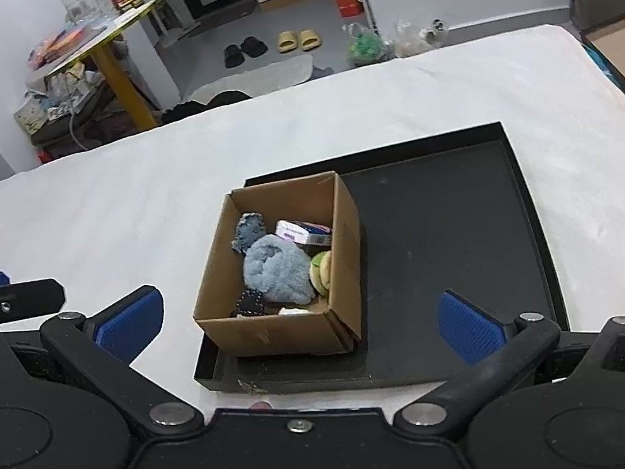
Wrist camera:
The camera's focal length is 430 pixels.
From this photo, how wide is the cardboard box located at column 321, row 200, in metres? approx. 0.176 metres
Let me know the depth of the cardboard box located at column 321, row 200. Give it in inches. approx. 21.6 inches
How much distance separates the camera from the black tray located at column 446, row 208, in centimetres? approx. 53.7 centimetres
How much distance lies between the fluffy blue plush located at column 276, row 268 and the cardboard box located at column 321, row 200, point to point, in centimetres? approx. 11.4 centimetres
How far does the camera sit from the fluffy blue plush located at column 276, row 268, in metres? approx. 0.480 metres
